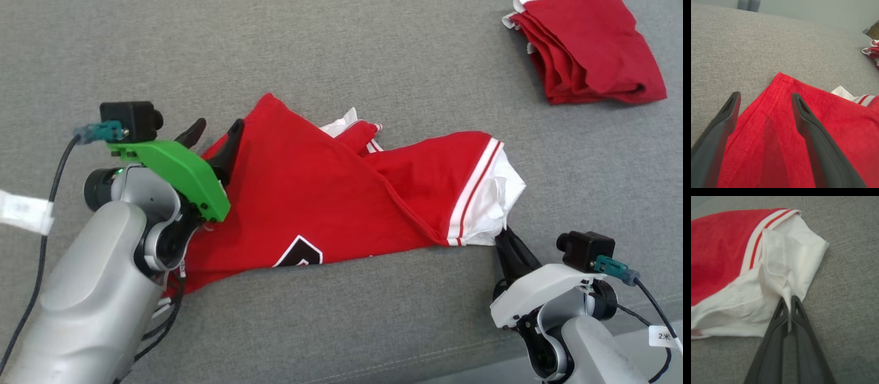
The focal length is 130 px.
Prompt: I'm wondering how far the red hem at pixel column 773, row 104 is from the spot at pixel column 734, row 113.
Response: roughly 7.2 centimeters

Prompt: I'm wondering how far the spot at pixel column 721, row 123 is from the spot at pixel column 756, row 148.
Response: roughly 6.5 centimeters

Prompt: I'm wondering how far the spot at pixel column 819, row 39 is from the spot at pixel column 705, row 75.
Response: roughly 25.6 centimeters

